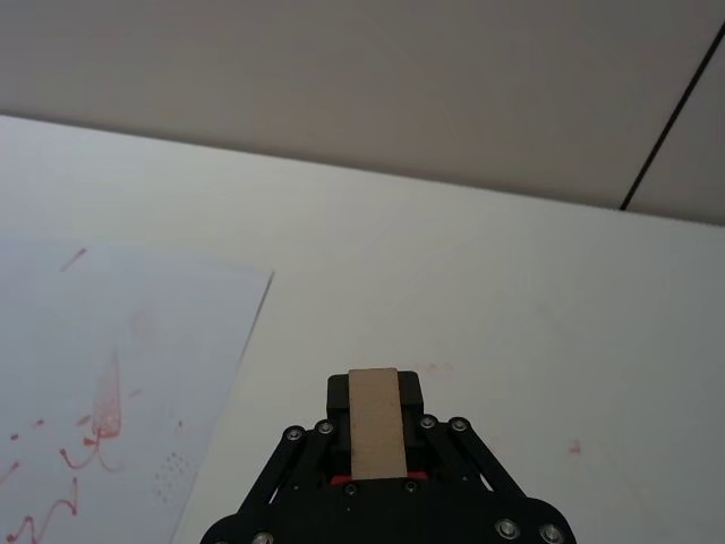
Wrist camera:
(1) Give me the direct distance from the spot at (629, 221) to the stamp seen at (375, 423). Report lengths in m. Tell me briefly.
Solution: The straight-line distance between the spot at (629, 221) and the stamp seen at (375, 423) is 0.309 m.
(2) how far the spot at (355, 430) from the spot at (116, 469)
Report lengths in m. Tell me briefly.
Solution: From the spot at (355, 430) to the spot at (116, 469) it is 0.137 m.
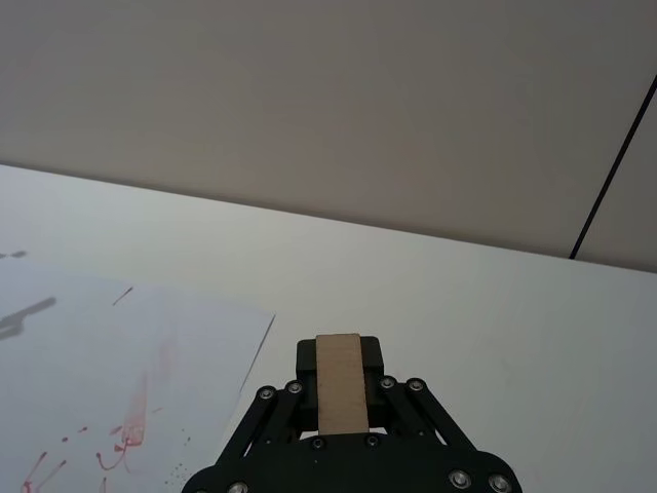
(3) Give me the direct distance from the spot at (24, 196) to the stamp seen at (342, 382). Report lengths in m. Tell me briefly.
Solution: The straight-line distance between the spot at (24, 196) and the stamp seen at (342, 382) is 0.456 m.
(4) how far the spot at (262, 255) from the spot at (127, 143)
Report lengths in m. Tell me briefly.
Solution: From the spot at (262, 255) to the spot at (127, 143) it is 0.210 m.
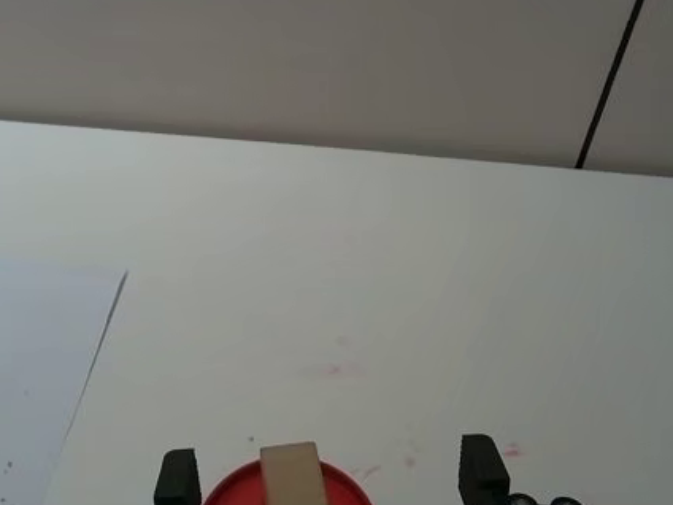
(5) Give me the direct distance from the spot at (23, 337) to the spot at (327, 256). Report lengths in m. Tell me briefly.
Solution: The straight-line distance between the spot at (23, 337) and the spot at (327, 256) is 0.153 m.
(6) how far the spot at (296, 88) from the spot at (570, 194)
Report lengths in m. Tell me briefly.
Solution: From the spot at (296, 88) to the spot at (570, 194) it is 0.184 m.
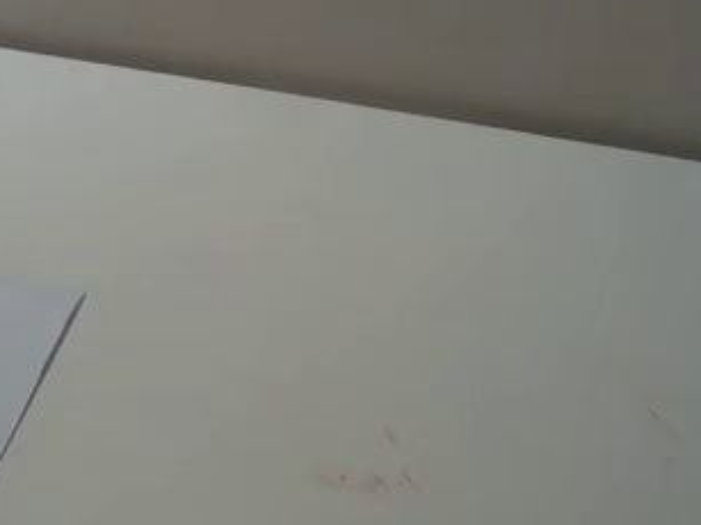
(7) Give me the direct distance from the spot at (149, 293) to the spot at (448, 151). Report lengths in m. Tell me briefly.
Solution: The straight-line distance between the spot at (149, 293) and the spot at (448, 151) is 0.139 m.
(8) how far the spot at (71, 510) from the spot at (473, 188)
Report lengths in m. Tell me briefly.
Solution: From the spot at (71, 510) to the spot at (473, 188) it is 0.196 m.
